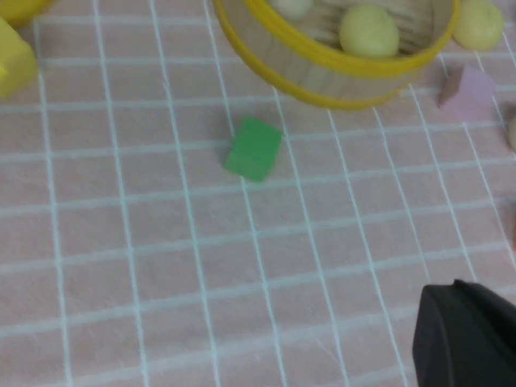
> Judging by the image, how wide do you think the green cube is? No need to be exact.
0.04 m.
